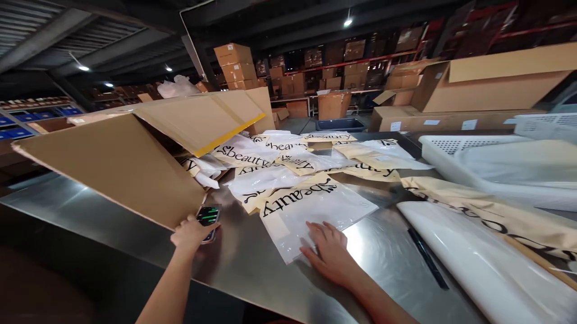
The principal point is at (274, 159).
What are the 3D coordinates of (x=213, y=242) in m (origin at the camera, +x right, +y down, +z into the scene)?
(-0.195, 0.349, 0.451)

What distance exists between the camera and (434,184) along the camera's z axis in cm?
37.2

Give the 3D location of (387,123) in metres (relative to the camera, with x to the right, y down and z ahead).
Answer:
(1.242, -0.518, 1.560)

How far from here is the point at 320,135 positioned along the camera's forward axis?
3.318ft

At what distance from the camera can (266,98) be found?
101.0 centimetres

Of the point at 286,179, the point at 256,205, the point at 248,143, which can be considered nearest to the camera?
the point at 256,205

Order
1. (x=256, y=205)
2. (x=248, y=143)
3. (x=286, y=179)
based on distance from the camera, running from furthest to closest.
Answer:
(x=248, y=143), (x=286, y=179), (x=256, y=205)

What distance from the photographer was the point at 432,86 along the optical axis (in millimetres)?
1394

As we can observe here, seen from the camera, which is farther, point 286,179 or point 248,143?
point 248,143

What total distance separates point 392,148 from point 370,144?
100 mm

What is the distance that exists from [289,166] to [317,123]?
1263 mm

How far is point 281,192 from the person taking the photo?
54.6 centimetres

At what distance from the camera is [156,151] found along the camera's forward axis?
18.26 inches

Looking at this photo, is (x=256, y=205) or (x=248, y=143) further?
(x=248, y=143)

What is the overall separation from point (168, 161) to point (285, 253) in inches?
20.21

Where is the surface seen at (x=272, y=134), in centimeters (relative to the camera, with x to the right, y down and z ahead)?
(-2.0, -23.5, 102.6)

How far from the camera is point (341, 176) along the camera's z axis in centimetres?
67.8

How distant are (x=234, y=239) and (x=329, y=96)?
3562mm

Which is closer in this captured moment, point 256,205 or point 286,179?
point 256,205

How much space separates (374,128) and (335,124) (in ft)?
1.716

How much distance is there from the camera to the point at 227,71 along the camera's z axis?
9.673 ft

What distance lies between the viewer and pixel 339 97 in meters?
3.048

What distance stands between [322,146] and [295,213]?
2.190ft
